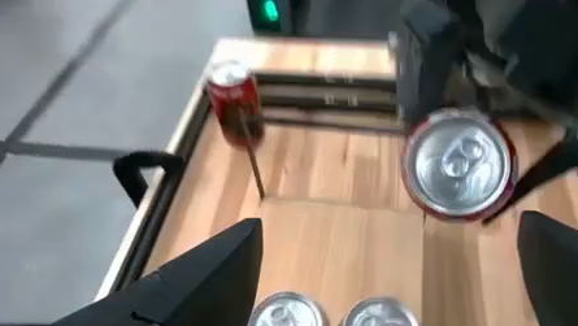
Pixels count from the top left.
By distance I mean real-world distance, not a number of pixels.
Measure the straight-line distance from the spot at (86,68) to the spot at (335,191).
Just about 212.8 cm.
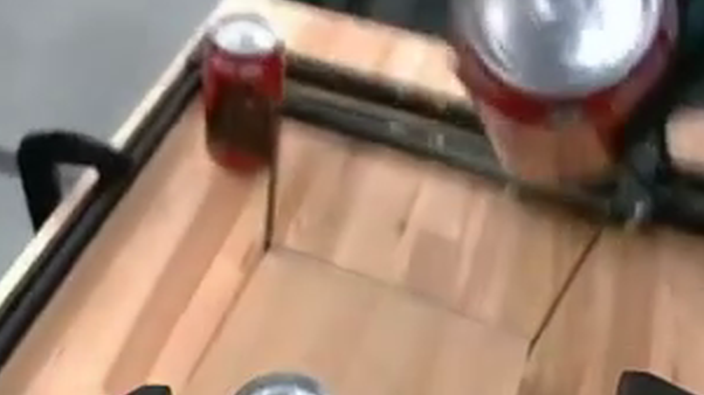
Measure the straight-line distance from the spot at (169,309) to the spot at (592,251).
Just about 35.6 cm.
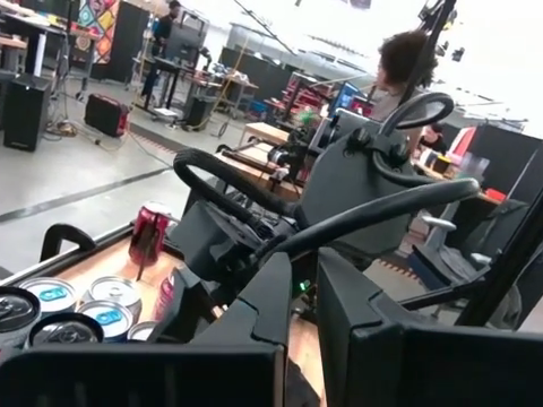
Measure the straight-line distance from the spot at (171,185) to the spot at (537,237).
Just about 330.8 cm.
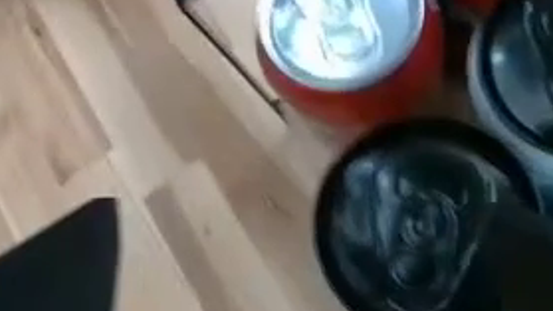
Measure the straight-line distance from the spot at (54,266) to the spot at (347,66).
Just about 14.1 cm.
